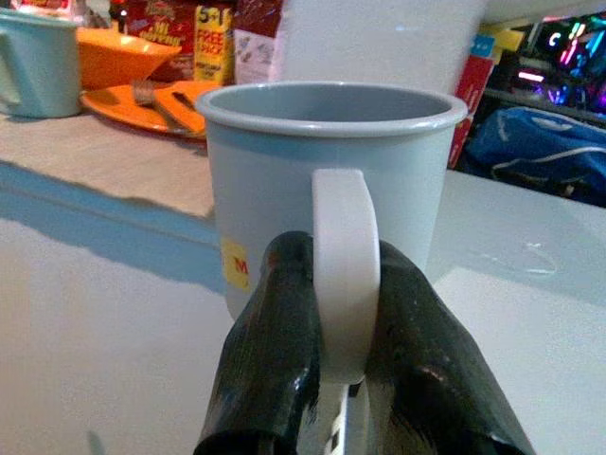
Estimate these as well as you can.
- distance camera to the yellow sticker at (235, 263): 13.5 centimeters.
- closer: pixel (528, 250) or pixel (422, 223): Pixel (422, 223).
- pixel (71, 132) depth (from camera): 30.9 centimeters.
- pixel (56, 57) distance from viewpoint: 32.2 centimeters.
- greater camera distance (pixel (178, 108), pixel (109, 258)): Pixel (178, 108).
- 3D dist pixel (422, 223) to the yellow sticker at (235, 263): 6.5 centimeters.
- pixel (267, 163) depth (from camera): 10.3 centimeters.
